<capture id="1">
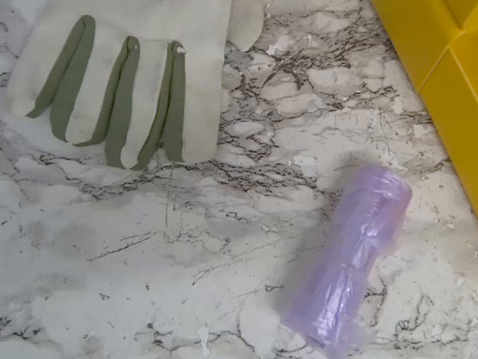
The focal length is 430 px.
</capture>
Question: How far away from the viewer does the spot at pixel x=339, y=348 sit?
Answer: About 264 mm from the camera.

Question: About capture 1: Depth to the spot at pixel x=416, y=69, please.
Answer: Somewhere near 287 mm.

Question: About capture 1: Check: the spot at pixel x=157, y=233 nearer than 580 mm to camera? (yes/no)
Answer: Yes.

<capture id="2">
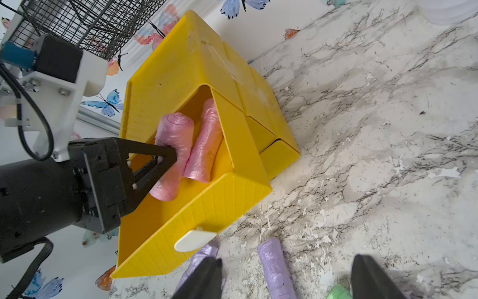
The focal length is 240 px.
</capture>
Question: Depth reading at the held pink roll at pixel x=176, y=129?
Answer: The camera is 280 mm from the held pink roll at pixel x=176, y=129.

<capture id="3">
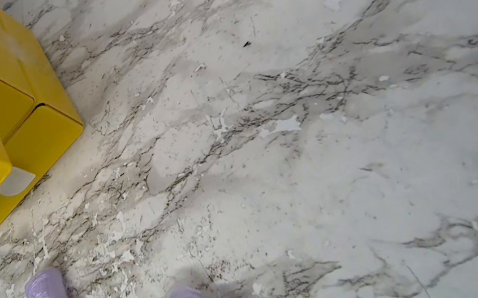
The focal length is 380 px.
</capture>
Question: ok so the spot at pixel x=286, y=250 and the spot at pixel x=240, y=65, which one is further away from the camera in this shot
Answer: I'd go with the spot at pixel x=240, y=65.

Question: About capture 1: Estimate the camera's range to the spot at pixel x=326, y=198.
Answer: The depth is 289 mm.

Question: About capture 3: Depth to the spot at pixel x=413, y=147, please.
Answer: Somewhere near 307 mm.

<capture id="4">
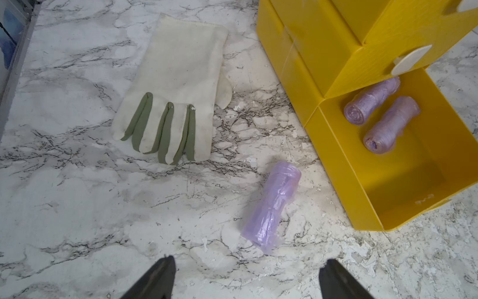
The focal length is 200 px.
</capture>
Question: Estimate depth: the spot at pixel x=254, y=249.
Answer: About 254 mm from the camera.

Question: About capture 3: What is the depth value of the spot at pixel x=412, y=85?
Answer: It's about 318 mm away.

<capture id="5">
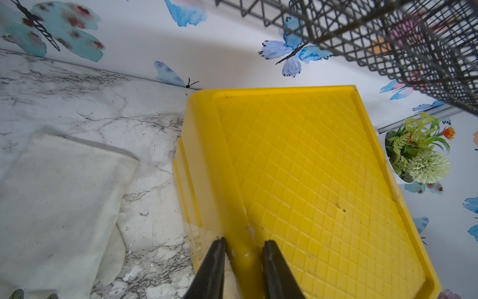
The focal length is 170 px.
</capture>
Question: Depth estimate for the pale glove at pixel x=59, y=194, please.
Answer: Maybe 221 mm.

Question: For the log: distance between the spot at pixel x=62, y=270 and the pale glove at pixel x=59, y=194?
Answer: Close to 86 mm.

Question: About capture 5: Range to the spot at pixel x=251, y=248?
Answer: I'd say 85 mm.

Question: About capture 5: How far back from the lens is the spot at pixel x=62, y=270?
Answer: The depth is 200 mm.

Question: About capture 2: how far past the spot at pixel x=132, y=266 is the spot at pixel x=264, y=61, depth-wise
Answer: By about 319 mm.

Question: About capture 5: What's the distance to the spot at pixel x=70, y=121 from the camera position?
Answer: About 251 mm from the camera.

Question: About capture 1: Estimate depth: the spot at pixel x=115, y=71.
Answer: Depth: 309 mm.

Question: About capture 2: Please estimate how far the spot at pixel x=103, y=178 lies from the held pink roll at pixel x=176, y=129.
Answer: Roughly 91 mm in a straight line.

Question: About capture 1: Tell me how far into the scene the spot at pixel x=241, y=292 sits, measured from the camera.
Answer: Approximately 276 mm.

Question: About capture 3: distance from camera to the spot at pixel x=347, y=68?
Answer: I'd estimate 336 mm.

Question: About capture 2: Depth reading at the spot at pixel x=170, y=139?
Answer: 281 mm from the camera.

